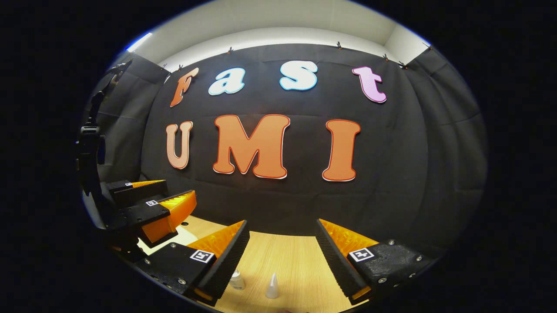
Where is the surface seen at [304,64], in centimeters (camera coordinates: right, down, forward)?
(13.1, -56.6, 49.6)

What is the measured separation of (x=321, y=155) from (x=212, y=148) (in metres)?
0.476

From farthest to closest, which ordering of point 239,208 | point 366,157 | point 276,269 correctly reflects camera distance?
point 239,208
point 366,157
point 276,269

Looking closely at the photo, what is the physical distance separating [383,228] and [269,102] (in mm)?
918

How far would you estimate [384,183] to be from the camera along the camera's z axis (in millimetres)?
531

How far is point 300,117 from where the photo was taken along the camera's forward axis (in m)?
0.528

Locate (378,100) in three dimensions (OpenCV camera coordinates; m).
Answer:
(0.478, -0.373, 0.475)

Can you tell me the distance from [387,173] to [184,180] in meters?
1.034

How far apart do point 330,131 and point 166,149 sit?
2.931ft

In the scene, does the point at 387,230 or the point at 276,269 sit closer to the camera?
the point at 276,269

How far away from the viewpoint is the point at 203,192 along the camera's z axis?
2.149ft

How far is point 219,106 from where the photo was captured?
0.576 m

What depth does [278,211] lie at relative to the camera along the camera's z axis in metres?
0.614

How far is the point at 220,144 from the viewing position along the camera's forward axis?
1.927ft

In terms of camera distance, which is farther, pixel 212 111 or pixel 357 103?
pixel 212 111

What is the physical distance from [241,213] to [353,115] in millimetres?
710

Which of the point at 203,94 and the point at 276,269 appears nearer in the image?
the point at 276,269

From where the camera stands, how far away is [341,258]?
69 millimetres

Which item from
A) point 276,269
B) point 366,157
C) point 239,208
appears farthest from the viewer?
point 239,208

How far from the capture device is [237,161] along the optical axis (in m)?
0.585

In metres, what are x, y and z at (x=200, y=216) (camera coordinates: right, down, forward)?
(-0.443, 0.303, 0.707)

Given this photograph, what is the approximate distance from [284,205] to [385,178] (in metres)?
0.494

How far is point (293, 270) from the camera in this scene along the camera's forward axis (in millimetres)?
421
